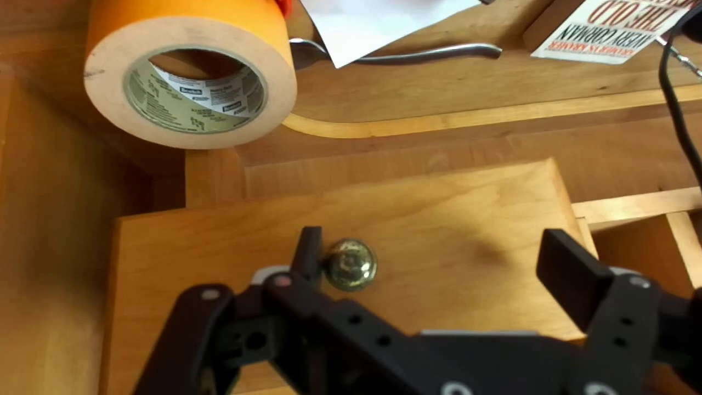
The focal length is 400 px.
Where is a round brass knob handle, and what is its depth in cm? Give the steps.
Position in the image: (351, 265)
Endpoints: (327, 281), (370, 250)
Span in the image = √((370 − 327)² + (281 − 250)²) = 53 px
Actual span ≈ 2.2 cm
Depth = focal length × actual span / span in the image = 400 × 2.2 / 53 = 16.6 cm
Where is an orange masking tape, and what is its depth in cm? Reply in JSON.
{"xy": [186, 29], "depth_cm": 19.9}
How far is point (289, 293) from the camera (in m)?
0.109
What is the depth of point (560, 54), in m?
0.327
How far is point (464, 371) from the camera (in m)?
0.074
